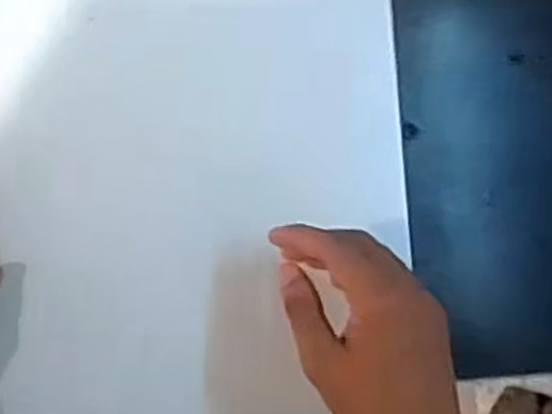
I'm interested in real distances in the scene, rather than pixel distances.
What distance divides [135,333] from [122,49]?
0.670 feet

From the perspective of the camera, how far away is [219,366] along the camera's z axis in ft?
1.80

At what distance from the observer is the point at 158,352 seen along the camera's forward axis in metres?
0.54

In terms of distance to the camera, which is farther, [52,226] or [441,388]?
[52,226]

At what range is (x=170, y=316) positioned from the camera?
1.793 ft

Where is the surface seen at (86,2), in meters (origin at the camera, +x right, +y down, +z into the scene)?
(-0.138, -0.150, 0.546)

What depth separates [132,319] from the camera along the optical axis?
542mm

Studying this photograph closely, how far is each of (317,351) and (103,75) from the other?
245mm

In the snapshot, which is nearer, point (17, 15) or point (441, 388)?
point (441, 388)

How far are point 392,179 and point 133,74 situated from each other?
0.20 metres

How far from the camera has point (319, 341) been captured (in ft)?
1.53

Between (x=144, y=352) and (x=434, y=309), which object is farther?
(x=144, y=352)

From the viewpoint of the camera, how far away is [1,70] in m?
0.54

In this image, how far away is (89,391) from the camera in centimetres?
53.0

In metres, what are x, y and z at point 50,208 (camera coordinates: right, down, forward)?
(-0.160, 0.001, 0.535)

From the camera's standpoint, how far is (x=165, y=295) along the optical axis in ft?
1.79

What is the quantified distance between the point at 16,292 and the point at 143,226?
0.10 meters

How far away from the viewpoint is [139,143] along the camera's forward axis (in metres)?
0.55

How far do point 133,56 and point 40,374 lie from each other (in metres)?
0.24

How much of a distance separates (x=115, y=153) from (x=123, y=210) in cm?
4.2

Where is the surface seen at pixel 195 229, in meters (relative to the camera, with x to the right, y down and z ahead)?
(-0.058, 0.016, 0.550)
